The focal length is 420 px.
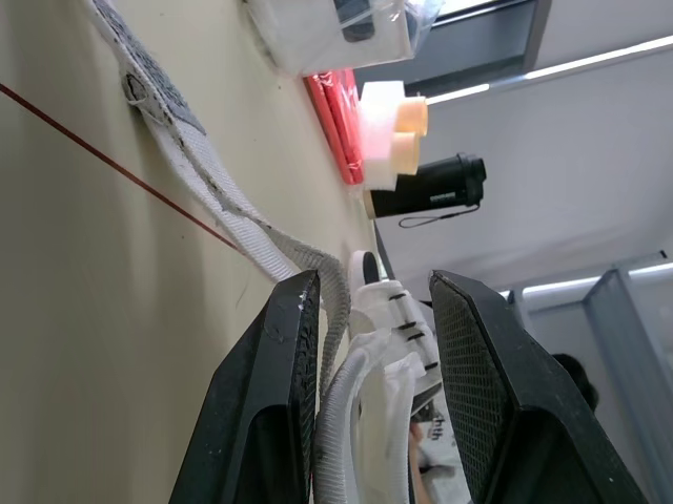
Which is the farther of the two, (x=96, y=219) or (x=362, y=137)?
(x=362, y=137)

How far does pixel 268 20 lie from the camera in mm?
242

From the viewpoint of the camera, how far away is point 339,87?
40.3 centimetres

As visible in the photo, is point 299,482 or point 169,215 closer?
point 299,482

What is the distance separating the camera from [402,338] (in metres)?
0.362

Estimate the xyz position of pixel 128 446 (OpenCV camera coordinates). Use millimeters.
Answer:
(-45, 43, 89)

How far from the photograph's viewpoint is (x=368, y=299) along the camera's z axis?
0.375m

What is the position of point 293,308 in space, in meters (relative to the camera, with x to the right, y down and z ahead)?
(-0.008, 0.010, 0.077)

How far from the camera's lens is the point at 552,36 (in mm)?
867

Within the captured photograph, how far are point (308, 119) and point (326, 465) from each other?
1.078 ft

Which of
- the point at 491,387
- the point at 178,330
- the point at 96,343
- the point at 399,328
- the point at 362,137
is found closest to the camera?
the point at 491,387

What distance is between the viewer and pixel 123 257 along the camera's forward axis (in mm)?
103

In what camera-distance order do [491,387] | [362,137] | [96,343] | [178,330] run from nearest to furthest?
[491,387] < [96,343] < [178,330] < [362,137]

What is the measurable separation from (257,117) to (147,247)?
14.1 cm

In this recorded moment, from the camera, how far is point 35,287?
0.256ft

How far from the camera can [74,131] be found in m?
0.096

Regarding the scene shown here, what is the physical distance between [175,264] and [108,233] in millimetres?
26

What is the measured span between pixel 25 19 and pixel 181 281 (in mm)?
73

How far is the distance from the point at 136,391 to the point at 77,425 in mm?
17

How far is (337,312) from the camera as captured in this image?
11.4 cm

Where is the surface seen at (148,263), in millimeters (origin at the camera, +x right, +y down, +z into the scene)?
(-51, 3, 112)

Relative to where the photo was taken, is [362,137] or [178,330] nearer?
[178,330]

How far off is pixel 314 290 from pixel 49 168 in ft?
0.206
